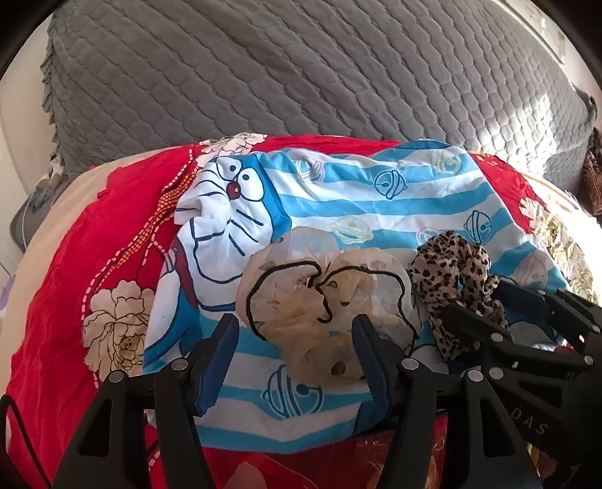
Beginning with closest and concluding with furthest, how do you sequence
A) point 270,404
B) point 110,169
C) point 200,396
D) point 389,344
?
point 200,396 < point 389,344 < point 270,404 < point 110,169

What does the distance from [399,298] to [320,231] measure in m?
0.062

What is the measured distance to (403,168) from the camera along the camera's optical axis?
0.687 feet

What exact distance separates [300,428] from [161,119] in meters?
0.513

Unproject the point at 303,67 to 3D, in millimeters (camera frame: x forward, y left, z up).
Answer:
(314, -9, 341)

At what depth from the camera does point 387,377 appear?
2.73 inches

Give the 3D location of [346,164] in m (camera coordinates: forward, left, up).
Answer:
(0.217, -0.049, 0.094)

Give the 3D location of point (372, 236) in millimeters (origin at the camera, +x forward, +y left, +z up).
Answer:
(202, -67, 19)

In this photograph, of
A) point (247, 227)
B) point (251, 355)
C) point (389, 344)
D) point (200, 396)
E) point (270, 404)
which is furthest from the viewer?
point (247, 227)

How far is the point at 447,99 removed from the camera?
0.342 meters

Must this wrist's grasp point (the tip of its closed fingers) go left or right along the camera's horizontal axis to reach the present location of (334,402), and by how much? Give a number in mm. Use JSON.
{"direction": "right", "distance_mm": 22}

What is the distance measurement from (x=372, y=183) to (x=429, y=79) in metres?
0.368

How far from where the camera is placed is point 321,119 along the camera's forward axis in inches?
15.22

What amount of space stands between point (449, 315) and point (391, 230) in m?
0.105

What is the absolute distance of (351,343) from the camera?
118mm

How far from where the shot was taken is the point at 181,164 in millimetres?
276

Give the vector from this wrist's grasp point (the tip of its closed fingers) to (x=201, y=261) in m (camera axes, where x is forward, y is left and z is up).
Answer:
(0.026, 0.068, 0.032)

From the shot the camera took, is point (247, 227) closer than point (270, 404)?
No

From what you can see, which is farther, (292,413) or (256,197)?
(256,197)

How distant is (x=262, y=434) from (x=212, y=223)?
0.449 feet

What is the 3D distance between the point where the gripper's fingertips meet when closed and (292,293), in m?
0.020

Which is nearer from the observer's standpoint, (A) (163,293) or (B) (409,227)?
(A) (163,293)

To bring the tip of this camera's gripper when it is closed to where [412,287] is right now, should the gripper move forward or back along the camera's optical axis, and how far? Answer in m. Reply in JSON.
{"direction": "forward", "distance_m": 0.030}

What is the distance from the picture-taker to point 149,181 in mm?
256

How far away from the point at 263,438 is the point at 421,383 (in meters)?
0.067

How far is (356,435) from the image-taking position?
8.2 cm

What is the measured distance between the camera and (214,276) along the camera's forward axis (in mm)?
170
